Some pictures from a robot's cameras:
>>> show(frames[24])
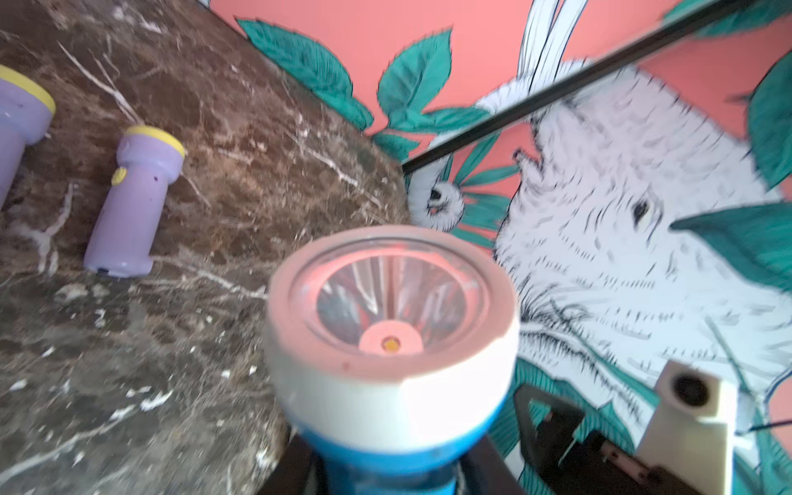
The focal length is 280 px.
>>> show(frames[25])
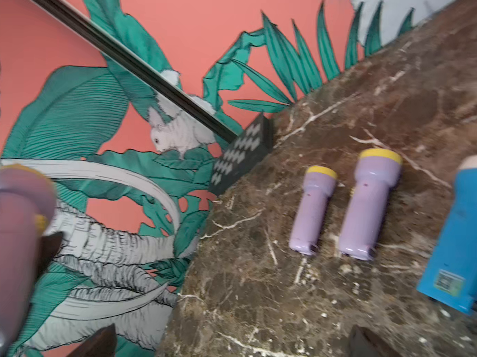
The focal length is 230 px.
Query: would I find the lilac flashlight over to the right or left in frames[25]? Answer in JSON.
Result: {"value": "right"}
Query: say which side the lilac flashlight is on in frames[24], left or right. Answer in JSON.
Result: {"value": "left"}
